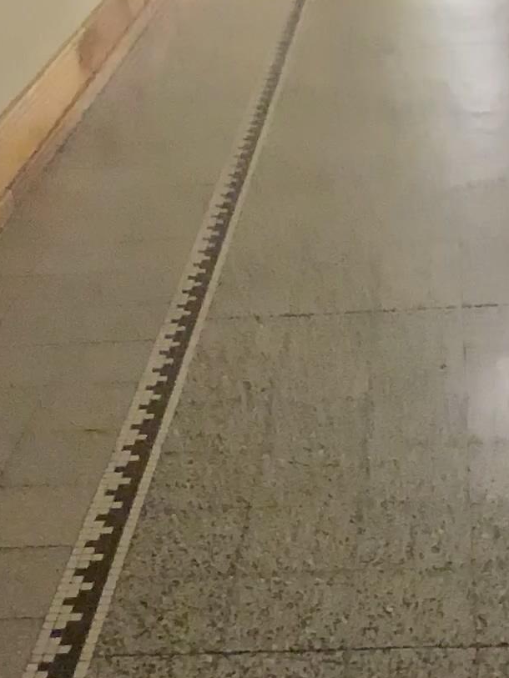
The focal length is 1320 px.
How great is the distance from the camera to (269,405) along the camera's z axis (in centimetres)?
268

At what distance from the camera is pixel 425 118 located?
13.6ft

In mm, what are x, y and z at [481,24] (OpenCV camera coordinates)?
(851, -1169, 5024)

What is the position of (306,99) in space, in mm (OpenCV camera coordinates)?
(175, -783, 4451)

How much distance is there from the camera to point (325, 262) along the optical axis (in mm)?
3273

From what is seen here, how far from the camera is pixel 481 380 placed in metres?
2.67

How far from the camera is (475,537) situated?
86.0 inches

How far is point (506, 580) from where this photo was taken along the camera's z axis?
81.4 inches

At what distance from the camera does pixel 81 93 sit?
4750 mm

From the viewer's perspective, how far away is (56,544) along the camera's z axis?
232cm

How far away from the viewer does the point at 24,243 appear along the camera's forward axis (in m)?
3.62
